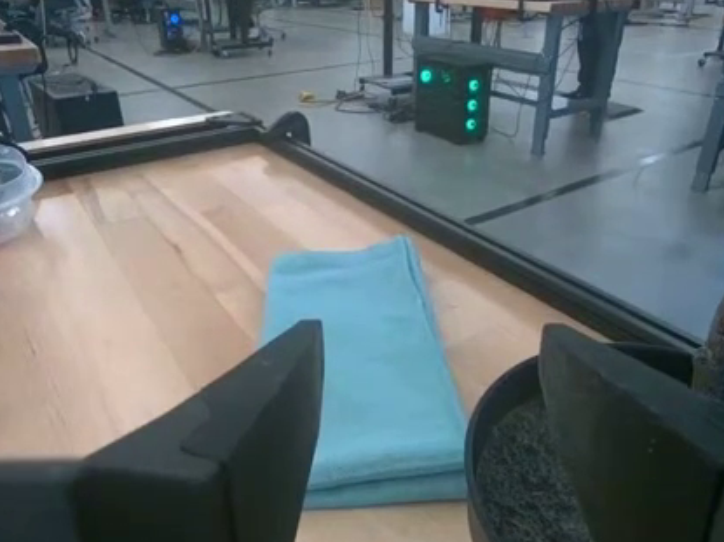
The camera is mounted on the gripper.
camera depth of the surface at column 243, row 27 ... 466.6 cm.
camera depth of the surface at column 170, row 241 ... 52.5 cm.
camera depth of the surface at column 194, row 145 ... 75.8 cm.
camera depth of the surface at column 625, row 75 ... 502.1 cm.
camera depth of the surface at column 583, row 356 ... 8.8 cm.
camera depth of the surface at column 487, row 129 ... 359.3 cm.
